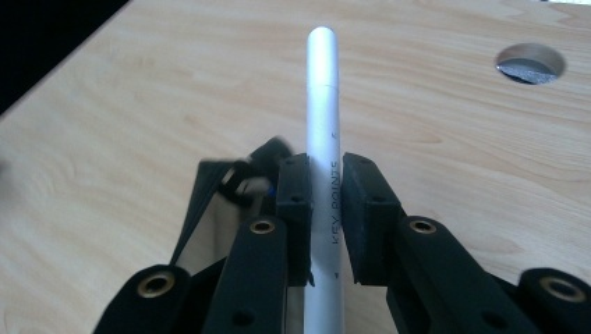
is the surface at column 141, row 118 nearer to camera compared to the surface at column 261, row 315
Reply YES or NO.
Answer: NO
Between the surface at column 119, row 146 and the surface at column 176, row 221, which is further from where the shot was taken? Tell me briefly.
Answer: My answer is the surface at column 119, row 146.
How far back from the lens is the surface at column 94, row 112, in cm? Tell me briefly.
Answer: Maybe 36.2cm.
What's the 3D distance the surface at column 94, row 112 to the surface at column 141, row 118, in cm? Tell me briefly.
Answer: That's roughly 7.6cm.
